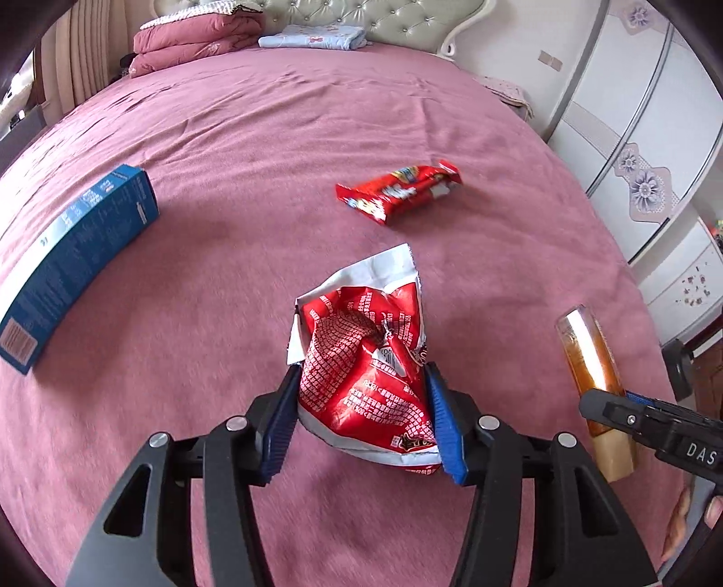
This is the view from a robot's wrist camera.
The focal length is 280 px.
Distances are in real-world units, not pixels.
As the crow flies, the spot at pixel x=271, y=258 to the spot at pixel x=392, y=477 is 13.6 cm.
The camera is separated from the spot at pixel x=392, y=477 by 10.4 cm.
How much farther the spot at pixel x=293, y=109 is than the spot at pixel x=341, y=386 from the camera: 19.8 cm.
